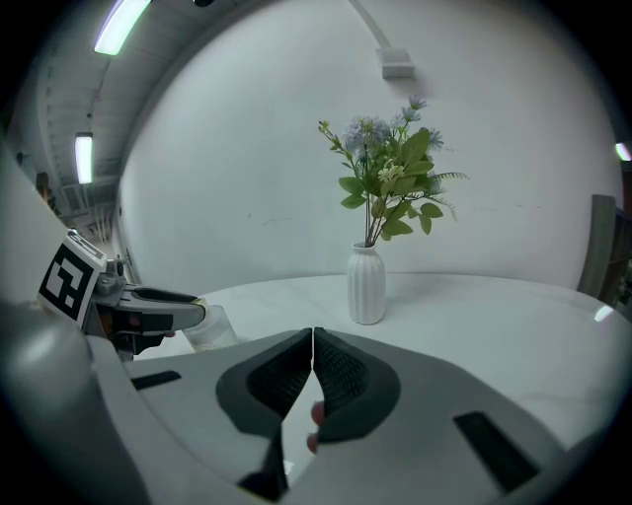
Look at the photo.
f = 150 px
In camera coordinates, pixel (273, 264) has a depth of 18.8 in.
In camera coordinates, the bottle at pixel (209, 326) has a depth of 5.7 in.
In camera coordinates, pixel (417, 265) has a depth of 13.2 in.
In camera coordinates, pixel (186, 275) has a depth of 28.1 in.
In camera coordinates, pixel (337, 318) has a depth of 9.8 in.
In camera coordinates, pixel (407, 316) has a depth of 8.4 in.
